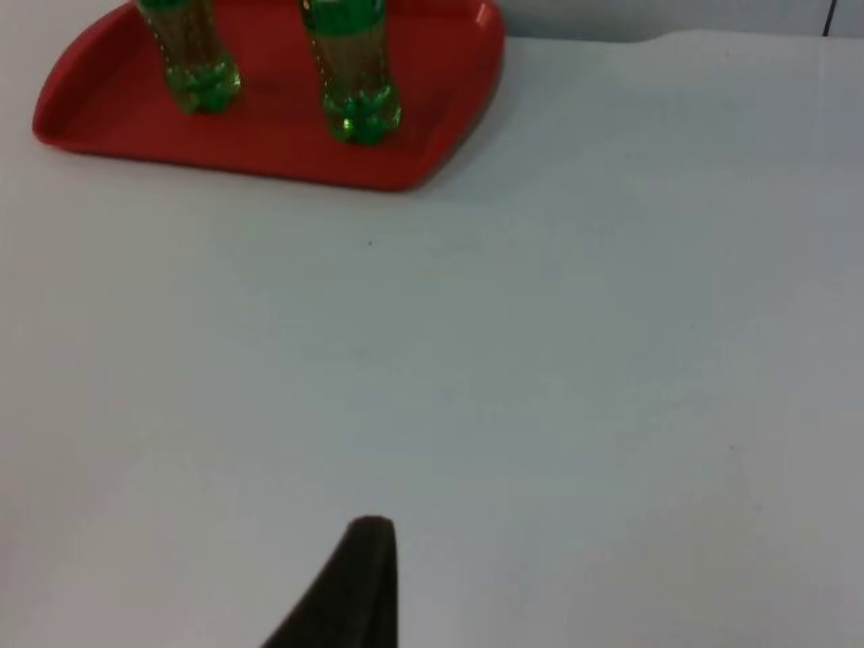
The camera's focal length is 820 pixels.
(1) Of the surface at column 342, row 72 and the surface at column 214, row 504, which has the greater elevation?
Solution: The surface at column 342, row 72
